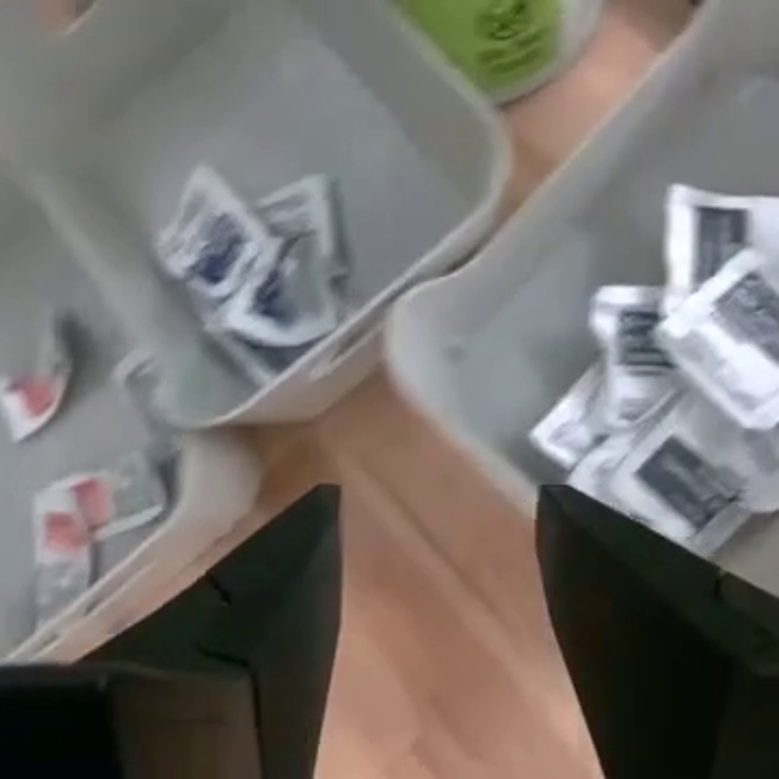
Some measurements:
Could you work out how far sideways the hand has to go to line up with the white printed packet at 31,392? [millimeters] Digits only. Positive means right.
-171

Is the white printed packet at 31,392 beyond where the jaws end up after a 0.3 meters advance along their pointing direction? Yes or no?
No.

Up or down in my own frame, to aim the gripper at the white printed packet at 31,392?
down

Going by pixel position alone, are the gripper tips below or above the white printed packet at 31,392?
Below.

